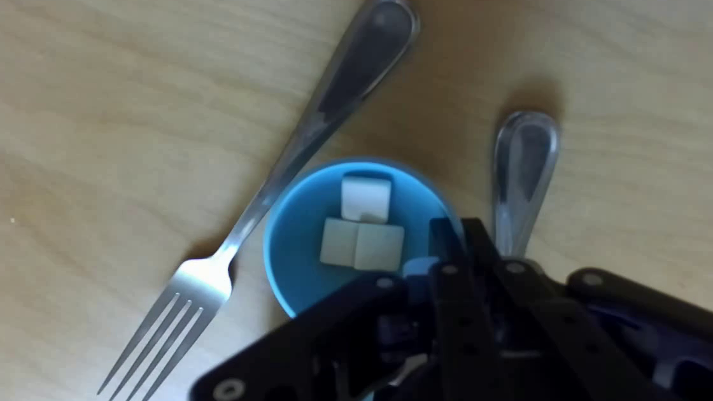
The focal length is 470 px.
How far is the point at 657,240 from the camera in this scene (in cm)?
20.0

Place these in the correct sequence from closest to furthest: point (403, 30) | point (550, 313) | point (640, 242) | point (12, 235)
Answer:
point (550, 313), point (403, 30), point (640, 242), point (12, 235)

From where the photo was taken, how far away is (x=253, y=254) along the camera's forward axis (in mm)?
217

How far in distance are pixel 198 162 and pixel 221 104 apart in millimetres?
28

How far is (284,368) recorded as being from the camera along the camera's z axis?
0.300 ft

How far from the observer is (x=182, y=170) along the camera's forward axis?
0.21 m

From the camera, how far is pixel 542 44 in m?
0.18

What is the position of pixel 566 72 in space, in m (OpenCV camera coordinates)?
(0.083, -0.051, 0.180)

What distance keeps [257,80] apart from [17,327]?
0.18 meters

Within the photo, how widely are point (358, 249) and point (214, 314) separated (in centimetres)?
8.9

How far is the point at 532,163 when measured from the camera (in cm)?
18.7

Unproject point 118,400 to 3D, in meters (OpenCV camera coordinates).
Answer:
(-0.125, 0.105, 0.252)

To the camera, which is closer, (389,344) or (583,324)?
(583,324)

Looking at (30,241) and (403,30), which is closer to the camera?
(403,30)

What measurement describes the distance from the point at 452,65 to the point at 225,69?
0.09m

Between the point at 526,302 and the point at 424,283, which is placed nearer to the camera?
the point at 526,302

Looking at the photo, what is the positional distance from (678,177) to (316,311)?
16.9cm

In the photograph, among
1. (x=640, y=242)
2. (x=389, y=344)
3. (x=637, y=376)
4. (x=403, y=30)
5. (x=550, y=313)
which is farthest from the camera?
(x=640, y=242)

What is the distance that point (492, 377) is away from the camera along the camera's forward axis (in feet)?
0.26

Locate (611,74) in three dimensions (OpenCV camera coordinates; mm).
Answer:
(100, -50, 179)

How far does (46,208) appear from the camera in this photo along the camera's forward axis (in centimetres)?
21.7

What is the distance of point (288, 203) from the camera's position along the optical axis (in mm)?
170

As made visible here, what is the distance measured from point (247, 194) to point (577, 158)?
141mm
